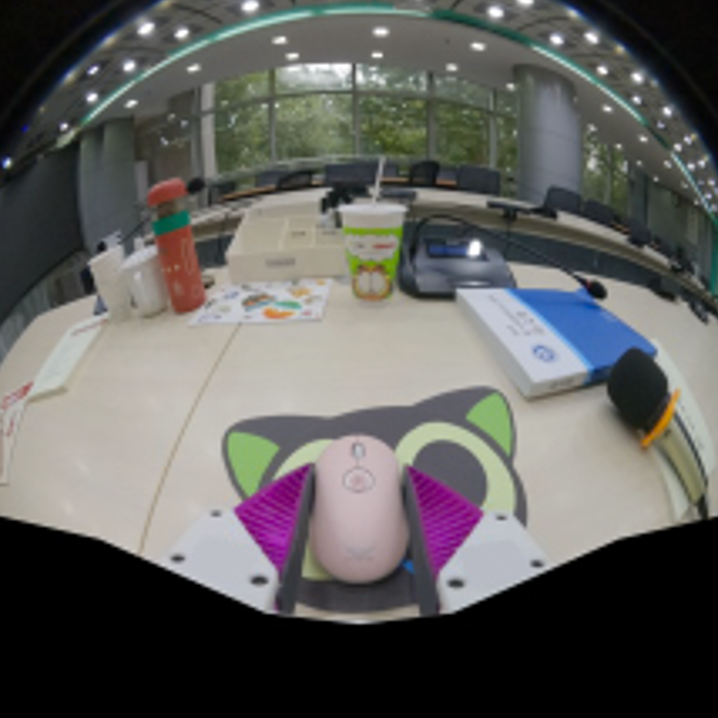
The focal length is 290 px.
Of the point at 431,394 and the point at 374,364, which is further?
the point at 374,364

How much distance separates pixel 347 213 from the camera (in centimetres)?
33.2

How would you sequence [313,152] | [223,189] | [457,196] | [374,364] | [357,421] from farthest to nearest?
1. [313,152]
2. [223,189]
3. [457,196]
4. [374,364]
5. [357,421]

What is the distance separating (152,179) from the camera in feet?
11.508

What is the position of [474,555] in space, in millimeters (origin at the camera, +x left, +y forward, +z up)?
(-37, 73, -63)

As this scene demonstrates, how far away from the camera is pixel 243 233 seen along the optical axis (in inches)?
20.24

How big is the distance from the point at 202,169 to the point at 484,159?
507.5cm

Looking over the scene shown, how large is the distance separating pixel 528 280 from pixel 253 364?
528 millimetres

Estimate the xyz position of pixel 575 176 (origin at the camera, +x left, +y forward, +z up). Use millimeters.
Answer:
(-2738, 2309, 2311)

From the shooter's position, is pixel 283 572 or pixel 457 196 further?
pixel 457 196

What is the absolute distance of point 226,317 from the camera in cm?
39.7

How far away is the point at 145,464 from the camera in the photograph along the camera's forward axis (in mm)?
196

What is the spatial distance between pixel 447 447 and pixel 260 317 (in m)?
0.301

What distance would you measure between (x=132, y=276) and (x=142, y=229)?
5.351 meters

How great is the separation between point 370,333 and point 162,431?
25.7 cm

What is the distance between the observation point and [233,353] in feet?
1.070

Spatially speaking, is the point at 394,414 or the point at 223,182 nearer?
the point at 394,414

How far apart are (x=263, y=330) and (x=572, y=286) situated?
0.620 meters

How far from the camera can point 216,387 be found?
0.280 metres

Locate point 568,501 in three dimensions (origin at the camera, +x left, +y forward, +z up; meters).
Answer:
(-0.163, 0.162, -0.112)

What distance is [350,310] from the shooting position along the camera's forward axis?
15.78 inches

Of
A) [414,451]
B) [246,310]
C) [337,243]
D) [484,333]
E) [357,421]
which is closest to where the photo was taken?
[414,451]

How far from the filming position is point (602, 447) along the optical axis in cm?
19.5
